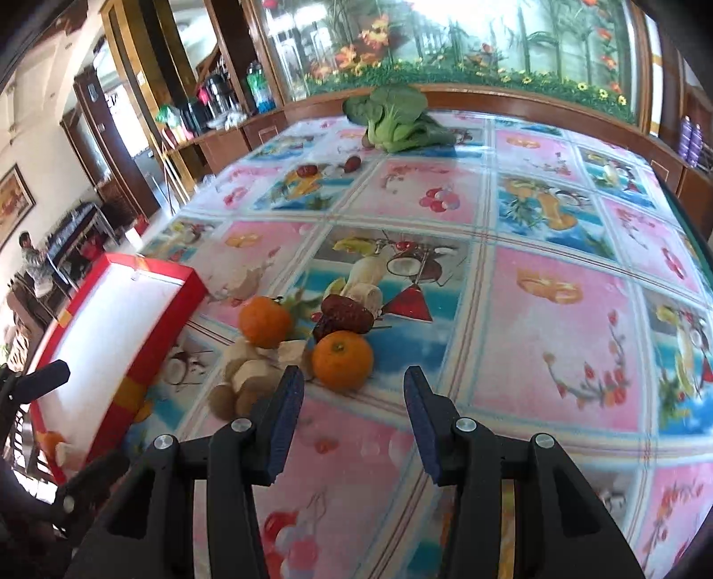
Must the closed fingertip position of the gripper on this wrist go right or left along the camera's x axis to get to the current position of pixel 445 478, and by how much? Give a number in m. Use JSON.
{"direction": "right", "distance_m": 0.024}

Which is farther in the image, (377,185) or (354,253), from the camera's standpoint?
(377,185)

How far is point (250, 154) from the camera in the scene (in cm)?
45.6

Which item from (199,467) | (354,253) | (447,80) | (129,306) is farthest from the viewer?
(447,80)

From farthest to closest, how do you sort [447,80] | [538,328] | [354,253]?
[447,80] > [354,253] > [538,328]

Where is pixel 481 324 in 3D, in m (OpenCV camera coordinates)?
(0.077, 0.014, 0.153)

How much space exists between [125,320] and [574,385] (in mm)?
391

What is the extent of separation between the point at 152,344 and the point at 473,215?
289 mm

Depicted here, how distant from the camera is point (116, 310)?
0.24 m

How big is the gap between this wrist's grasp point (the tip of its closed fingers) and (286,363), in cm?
3.9

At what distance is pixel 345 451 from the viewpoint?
0.408 feet

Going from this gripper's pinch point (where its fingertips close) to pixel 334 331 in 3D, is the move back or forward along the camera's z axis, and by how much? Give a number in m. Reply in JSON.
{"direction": "forward", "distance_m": 0.024}

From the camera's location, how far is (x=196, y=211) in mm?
348

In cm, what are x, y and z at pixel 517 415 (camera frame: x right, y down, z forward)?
(8.5, 5.9, 11.5)

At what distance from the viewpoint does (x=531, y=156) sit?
279mm

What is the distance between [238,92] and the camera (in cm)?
108.6

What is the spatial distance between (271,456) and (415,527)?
0.08 meters

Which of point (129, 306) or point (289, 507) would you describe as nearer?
point (289, 507)

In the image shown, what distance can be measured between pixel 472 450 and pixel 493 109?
1.21 m

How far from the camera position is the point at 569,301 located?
14.6 centimetres

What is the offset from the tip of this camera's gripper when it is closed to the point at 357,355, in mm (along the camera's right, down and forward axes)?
(1, -10, 5)

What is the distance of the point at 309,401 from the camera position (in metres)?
0.15

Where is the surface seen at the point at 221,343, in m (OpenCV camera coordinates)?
(-0.098, 0.032, 0.187)

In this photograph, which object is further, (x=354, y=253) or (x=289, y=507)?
(x=354, y=253)

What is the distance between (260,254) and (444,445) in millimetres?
228

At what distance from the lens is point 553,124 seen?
0.71 meters
